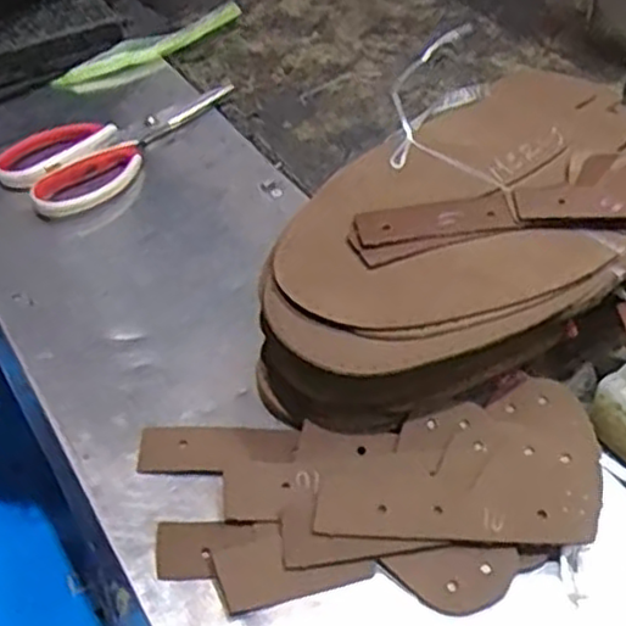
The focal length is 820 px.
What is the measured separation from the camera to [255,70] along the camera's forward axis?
0.774m

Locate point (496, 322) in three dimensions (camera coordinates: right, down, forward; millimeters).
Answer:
(94, 5, 423)

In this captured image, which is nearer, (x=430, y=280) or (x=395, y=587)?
(x=395, y=587)

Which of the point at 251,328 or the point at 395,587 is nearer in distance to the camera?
the point at 395,587

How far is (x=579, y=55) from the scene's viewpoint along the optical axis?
747 millimetres

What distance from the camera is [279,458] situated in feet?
1.484

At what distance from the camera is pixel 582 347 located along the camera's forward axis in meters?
0.513

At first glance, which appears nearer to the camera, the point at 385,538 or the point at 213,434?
the point at 385,538

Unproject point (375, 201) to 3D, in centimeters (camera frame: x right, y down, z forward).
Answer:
(3.7, -6.6, 48.9)

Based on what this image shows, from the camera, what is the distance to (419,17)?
810 mm

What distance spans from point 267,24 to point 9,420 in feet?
3.078

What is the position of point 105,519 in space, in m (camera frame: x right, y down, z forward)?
(-0.109, 0.109, 0.425)

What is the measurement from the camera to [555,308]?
0.435 meters

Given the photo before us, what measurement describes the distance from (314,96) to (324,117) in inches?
1.43

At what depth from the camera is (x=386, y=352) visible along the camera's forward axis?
418 mm

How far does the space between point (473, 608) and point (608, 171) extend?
0.904 ft

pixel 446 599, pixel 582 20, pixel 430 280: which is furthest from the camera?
pixel 582 20

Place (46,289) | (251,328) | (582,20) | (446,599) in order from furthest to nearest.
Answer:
1. (582,20)
2. (46,289)
3. (251,328)
4. (446,599)

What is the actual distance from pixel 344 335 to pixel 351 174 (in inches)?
5.11

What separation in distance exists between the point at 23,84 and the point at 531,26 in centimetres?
48.5

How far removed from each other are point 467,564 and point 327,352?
12.5 centimetres

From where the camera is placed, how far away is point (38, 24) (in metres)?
0.784

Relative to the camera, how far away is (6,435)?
1.440 meters
